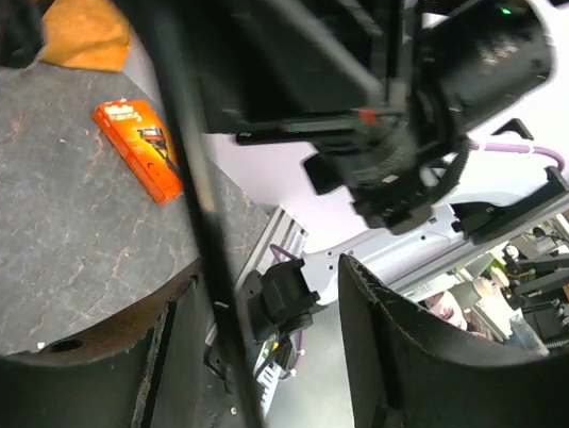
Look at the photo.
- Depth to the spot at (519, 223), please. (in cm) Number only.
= 44.1
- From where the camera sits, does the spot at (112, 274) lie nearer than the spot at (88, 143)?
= Yes
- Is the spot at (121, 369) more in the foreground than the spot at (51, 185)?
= Yes
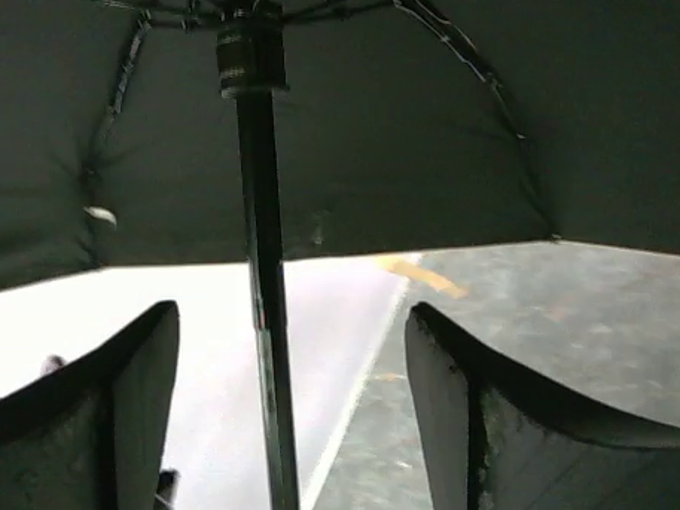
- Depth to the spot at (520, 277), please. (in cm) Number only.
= 70.9
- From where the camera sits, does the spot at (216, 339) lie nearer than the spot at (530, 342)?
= No
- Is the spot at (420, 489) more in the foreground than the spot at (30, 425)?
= No
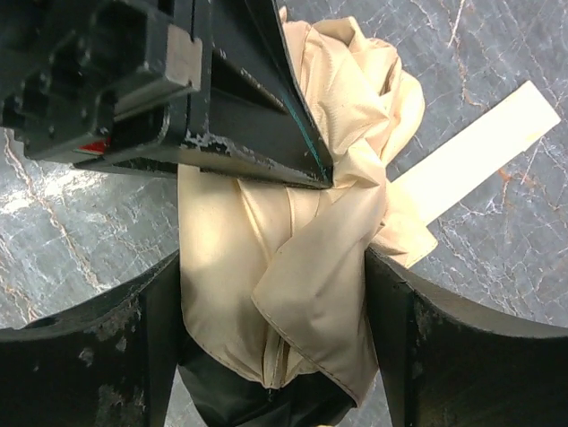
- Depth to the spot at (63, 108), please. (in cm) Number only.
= 7.4
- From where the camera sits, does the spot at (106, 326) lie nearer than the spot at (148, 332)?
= Yes
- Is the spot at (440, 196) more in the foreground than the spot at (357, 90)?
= No
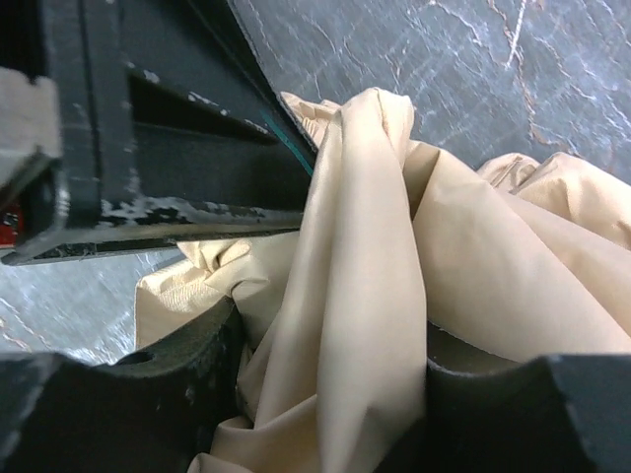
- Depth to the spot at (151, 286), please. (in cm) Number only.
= 14.4
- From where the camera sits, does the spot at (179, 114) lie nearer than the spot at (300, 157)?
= Yes
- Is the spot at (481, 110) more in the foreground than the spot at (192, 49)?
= No
